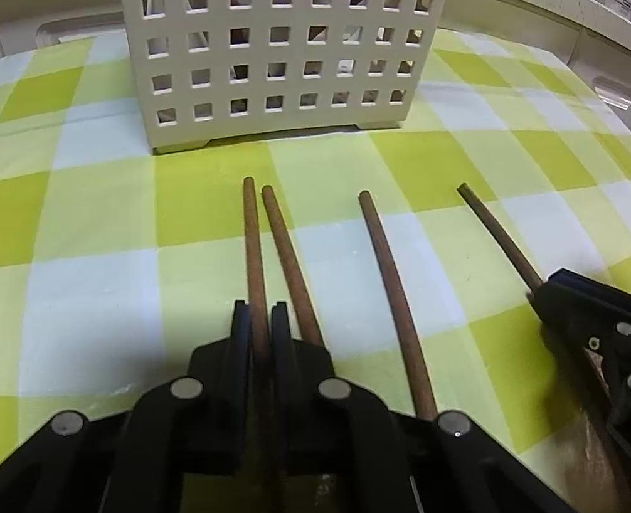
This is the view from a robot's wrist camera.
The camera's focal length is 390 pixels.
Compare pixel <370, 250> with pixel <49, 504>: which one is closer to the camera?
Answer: pixel <49, 504>
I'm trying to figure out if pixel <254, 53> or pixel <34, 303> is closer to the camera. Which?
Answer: pixel <34, 303>
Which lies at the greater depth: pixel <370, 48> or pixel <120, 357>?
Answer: pixel <370, 48>
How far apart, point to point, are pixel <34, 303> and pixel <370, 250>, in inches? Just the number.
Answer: 5.4
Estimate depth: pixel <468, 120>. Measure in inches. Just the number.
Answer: 9.2
